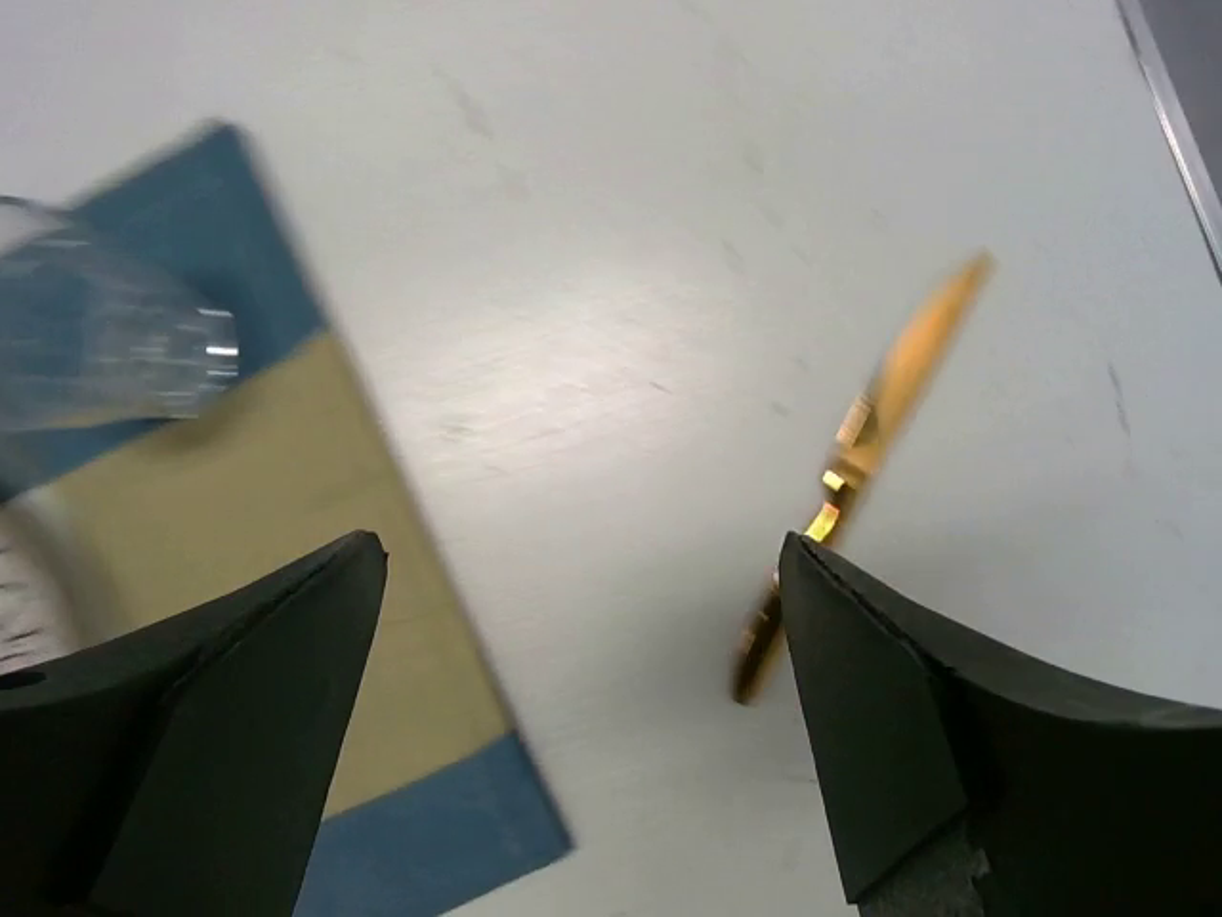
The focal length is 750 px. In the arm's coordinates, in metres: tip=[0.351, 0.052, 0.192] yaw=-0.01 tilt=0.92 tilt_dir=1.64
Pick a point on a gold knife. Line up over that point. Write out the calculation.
Gold knife: pixel (875, 419)
Spot straight below the gripper: (638, 519)
Offset right in the picture ≈ 0.101 m
Offset up in the picture ≈ 0.044 m
Picture right, in the arm's axes = (cos(yaw), sin(yaw)) = (cos(-0.01), sin(-0.01)) = (1.000, -0.010)
Picture up, in the arm's axes = (-sin(yaw), cos(yaw)) = (0.010, 1.000)
Move = offset right × picture right + offset up × picture up = 0.101 × (1.000, -0.010) + 0.044 × (0.010, 1.000) = (0.101, 0.043) m
Goal = tip + move = (0.351, 0.052) + (0.101, 0.043) = (0.452, 0.095) m
Distance to move = √(0.101² + 0.043²) = 0.110 m
Lined up to begin with (within 0.02 m)? 0.110 ≥ 0.02, so no
